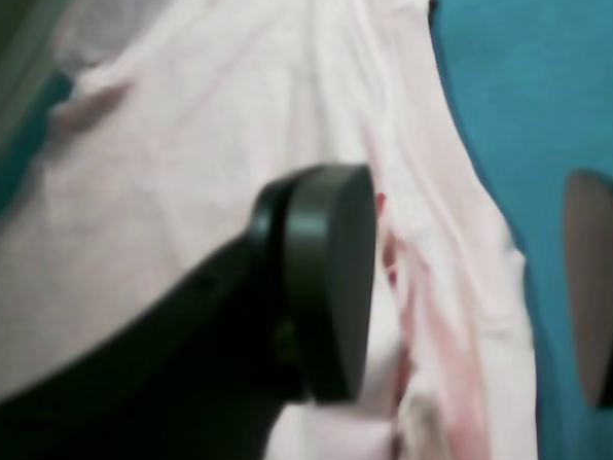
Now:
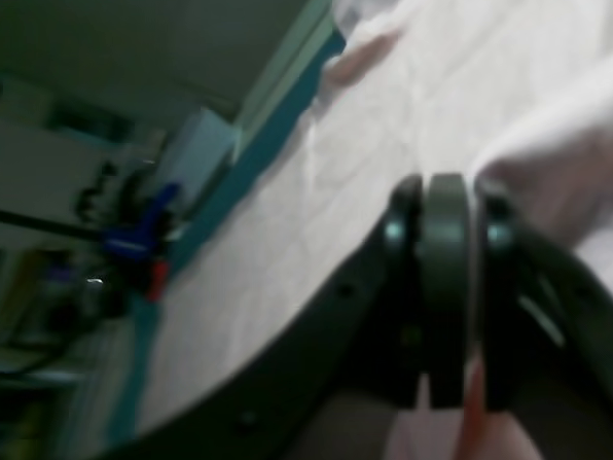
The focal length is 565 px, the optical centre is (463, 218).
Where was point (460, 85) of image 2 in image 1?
[189, 139]
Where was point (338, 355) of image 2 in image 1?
on the gripper
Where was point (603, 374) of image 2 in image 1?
on the gripper
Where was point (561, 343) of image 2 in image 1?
on the gripper
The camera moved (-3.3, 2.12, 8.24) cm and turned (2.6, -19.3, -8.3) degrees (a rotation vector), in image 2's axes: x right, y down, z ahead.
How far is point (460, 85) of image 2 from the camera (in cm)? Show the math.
In image 1: (189, 139)
Lens distortion: small
With the camera's turn undone = (189, 139) rotated by (-2.6, 19.3, 8.3) degrees = (409, 149)
Parallax in y = 149 - 85 = 64 px
Pixels from centre = 149 - 218 = -69 px
Depth = (focal length * move down - pixels from centre * move ahead) / parallax = (565 * 2.12 - (-69) * 8.24) / 64 = (1197.8 - (-568.56)) / 64 = 1766.36 / 64 = 27.6 cm
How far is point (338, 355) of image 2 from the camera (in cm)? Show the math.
In image 1: it moves with the camera, so can't triangulate
Depth by eye ≈ 6.8 cm
